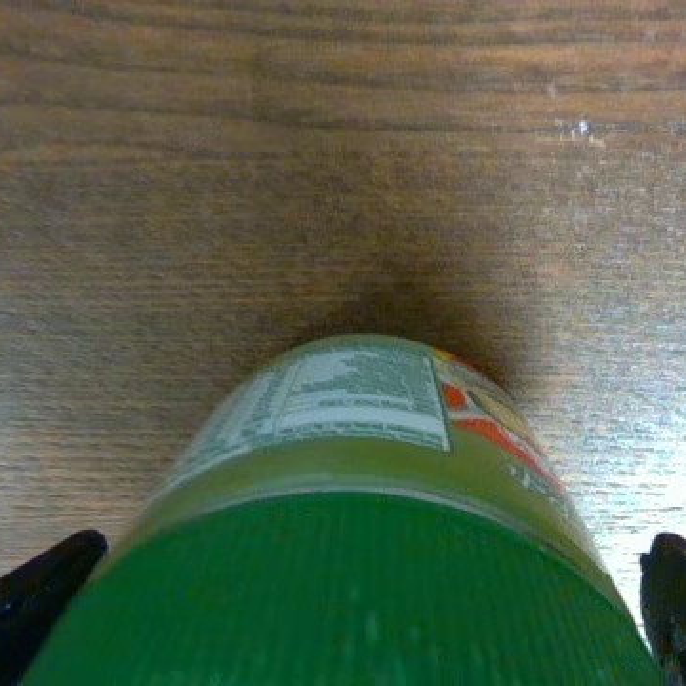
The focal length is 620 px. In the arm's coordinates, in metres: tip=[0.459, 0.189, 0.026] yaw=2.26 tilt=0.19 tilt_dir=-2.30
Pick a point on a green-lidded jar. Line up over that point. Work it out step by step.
Green-lidded jar: at (357, 549)
Going straight down, the gripper lands at: (374, 483)
Offset right in the picture ≈ 0.000 m
Offset up in the picture ≈ 0.020 m (as if seen from straight overhead; perspective puts the point's pixel below the landing spot)
Picture right, in the arm's axes = (cos(yaw), sin(yaw)) = (cos(2.26), sin(2.26)) = (-0.636, 0.772)
Picture up, in the arm's axes = (-sin(yaw), cos(yaw)) = (-0.772, -0.636)
Move = offset right × picture right + offset up × picture up = 0.000 × (-0.636, 0.772) + 0.020 × (-0.772, -0.636) = (-0.015, -0.013) m
Target = tip + move = (0.459, 0.189) + (-0.015, -0.013) = (0.444, 0.176) m
Length of the move = √((-0.015)² + (-0.013)²) = 0.01985 m
Already lined up (within 0.02 m)? 0.01985 < 0.02, so yes
